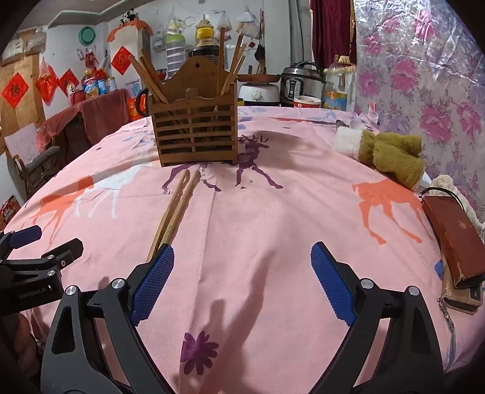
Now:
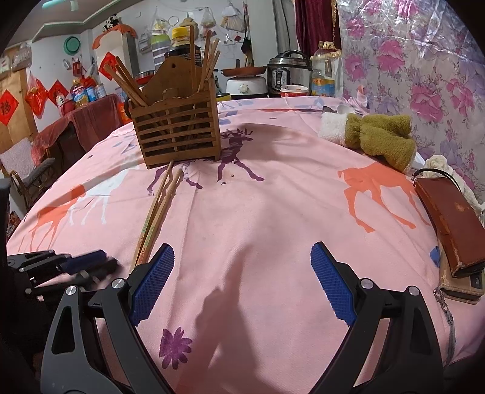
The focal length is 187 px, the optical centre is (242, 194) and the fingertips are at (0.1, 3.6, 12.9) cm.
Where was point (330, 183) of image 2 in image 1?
[345, 196]
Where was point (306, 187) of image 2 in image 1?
[323, 198]
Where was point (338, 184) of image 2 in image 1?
[352, 197]
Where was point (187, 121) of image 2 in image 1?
[207, 123]
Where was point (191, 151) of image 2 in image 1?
[209, 153]
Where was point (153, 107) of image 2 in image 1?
[174, 104]
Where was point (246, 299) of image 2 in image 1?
[268, 303]
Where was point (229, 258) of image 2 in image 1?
[254, 263]
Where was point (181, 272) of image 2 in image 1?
[203, 274]
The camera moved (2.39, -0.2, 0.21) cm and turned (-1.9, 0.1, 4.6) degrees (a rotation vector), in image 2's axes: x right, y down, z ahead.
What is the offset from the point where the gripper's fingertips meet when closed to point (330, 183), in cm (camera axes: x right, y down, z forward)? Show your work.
Same point in image 1: (345, 196)
Lens distortion: too large to triangulate
Depth ~ 22.3 cm
Right of the camera ~ 11.4 cm
Down from the camera ~ -1.4 cm
From the fingertips = (right, down, depth) - fingertips = (11.4, -1.4, 22.3) - (0.1, 3.6, 12.9) = (11.3, -5.0, 9.4) cm
Is that point where the fingertips would close? no
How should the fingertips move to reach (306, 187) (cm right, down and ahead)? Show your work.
Same point in image 1: (323, 198)
Lens distortion: too large to triangulate
Depth ~ 22.5 cm
Right of the camera ~ 8.1 cm
Down from the camera ~ -0.8 cm
From the fingertips = (right, down, depth) - fingertips = (8.1, -0.8, 22.5) - (0.1, 3.6, 12.9) = (8.0, -4.4, 9.6) cm
Is that point where the fingertips would close? no
